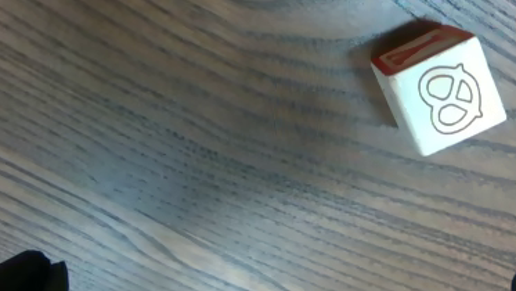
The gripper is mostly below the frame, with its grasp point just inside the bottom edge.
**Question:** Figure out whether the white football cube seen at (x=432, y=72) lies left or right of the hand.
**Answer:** right

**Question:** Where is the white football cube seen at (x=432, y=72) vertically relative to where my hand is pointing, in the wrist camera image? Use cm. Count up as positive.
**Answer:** +2.4

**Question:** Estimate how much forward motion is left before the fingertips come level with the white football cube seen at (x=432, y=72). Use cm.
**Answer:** 6.0

